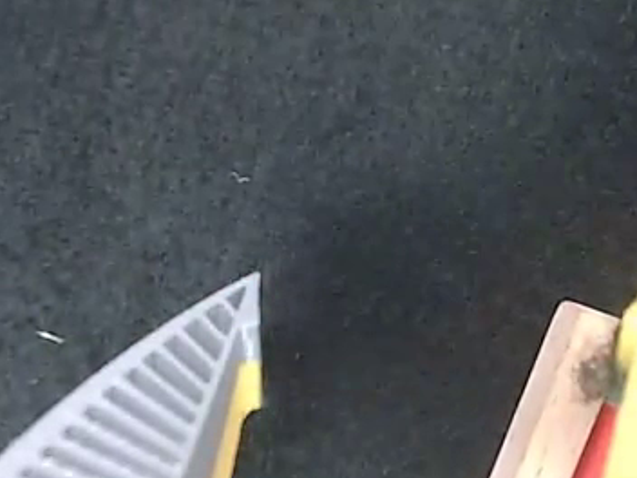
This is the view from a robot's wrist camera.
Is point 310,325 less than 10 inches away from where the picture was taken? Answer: yes
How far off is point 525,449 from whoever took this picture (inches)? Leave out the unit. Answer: 6.2
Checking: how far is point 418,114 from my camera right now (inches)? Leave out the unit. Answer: 5.7
